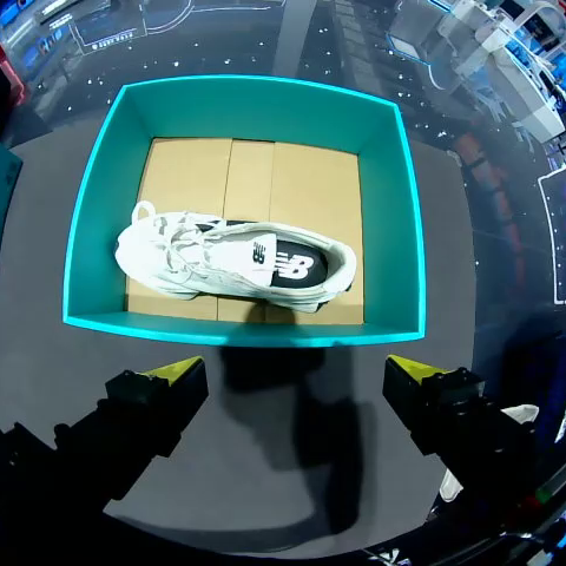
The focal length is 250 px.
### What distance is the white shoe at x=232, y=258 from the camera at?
0.244 metres from the camera.

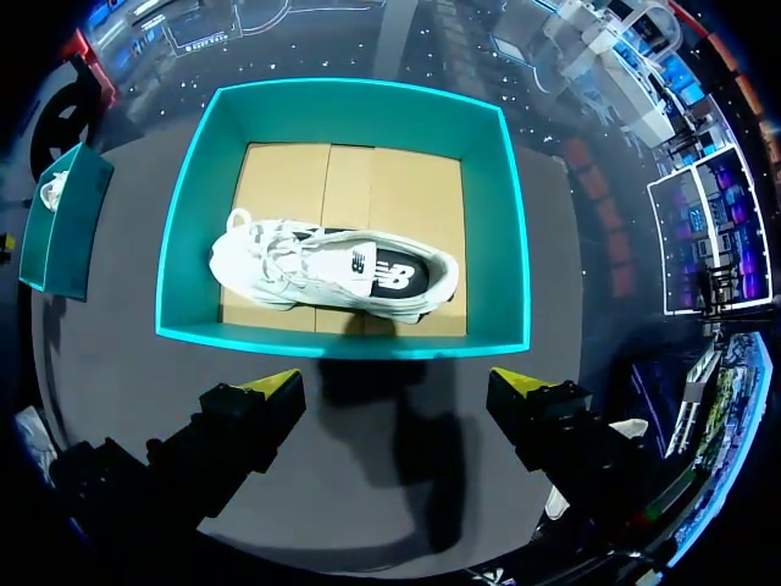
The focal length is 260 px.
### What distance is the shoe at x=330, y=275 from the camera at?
0.243 metres from the camera.

